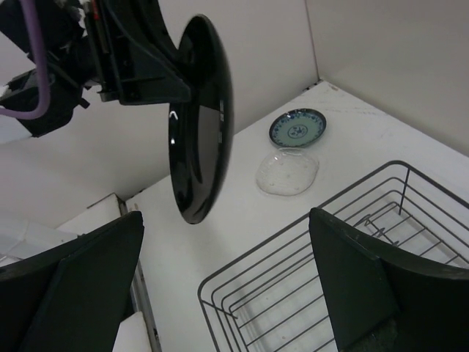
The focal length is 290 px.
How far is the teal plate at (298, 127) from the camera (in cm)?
77.0
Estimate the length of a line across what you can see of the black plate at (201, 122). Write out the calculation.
Physical span ≈ 13.7 cm
Opposite edges: (197, 223), (204, 16)
Span in pixels = sqrt((204 - 197)^2 + (223 - 16)^2) = 207 px
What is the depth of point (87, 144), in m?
0.750
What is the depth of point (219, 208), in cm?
69.2
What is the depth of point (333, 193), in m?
0.615
